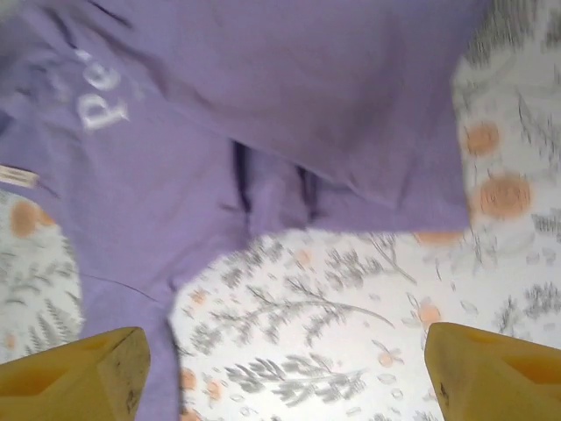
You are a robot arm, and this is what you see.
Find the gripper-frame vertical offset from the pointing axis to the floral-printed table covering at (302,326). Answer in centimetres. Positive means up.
-11.1
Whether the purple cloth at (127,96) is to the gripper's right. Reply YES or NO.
NO
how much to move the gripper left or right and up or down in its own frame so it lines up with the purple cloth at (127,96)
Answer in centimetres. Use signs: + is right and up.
[-14.6, 3.3]
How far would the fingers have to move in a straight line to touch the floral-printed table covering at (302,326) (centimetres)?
16.5
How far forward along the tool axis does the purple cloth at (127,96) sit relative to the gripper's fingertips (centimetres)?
26.8
